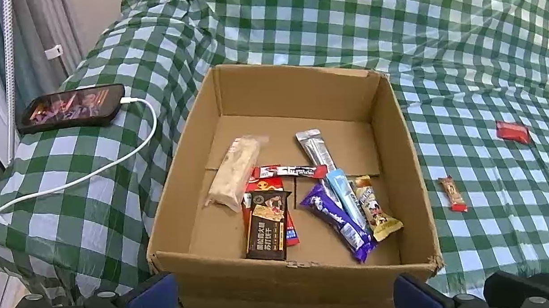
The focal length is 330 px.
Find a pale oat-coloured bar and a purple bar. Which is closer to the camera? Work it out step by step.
Pale oat-coloured bar: pixel (236, 172), depth ≈ 44.4 cm
Purple bar: pixel (338, 221), depth ≈ 40.2 cm
Comparison: 40.2 < 44.4
Closer: purple bar
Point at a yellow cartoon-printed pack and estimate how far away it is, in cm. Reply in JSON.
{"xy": [373, 208], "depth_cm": 41.1}
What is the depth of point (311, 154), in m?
0.494
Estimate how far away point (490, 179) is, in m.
0.518
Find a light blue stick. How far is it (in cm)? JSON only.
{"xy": [345, 198], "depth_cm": 43.9}
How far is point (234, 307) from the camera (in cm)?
36.2
